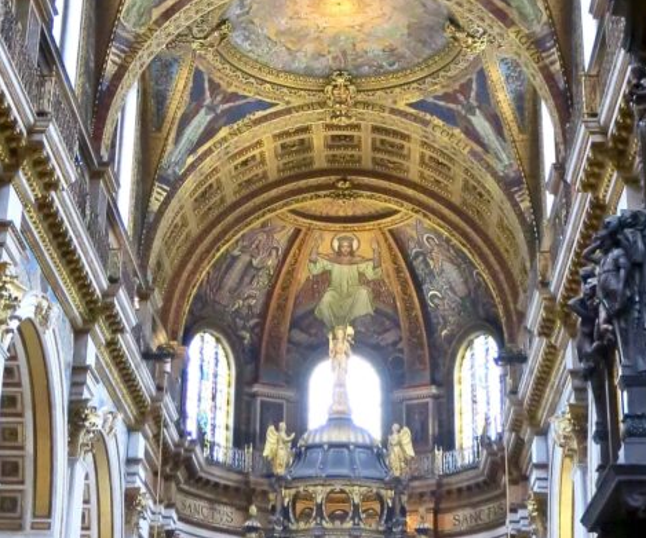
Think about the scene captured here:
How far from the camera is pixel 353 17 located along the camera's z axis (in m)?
27.8

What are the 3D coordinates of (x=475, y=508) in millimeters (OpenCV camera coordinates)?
(3547, 5563, 32430)

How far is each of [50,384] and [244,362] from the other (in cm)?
1519

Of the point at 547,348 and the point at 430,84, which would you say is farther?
the point at 430,84

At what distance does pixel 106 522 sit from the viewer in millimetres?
25017

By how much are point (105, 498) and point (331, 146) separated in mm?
10242

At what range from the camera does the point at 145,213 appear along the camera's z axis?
28517mm

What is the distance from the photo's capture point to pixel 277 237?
3448 cm

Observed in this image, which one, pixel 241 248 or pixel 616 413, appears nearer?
pixel 616 413

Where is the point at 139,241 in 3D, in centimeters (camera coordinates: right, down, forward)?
(-370, -55, 2834)

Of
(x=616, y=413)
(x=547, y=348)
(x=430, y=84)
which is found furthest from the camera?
(x=430, y=84)

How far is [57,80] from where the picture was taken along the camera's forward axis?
20739 mm

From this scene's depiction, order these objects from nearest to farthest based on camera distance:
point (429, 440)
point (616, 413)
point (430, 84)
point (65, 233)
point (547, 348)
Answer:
point (616, 413)
point (65, 233)
point (547, 348)
point (430, 84)
point (429, 440)

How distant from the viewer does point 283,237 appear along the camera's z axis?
113ft

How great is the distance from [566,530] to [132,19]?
11599 mm

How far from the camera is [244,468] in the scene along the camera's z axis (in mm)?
33583

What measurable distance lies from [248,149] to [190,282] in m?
3.46

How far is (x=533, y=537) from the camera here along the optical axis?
27770 millimetres

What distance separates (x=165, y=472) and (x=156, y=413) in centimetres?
257

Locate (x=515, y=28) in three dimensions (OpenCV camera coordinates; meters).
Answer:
(3.33, -4.15, 24.42)

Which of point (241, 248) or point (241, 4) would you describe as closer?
point (241, 4)

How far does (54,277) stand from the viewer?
2070 centimetres

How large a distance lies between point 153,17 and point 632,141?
1043 centimetres
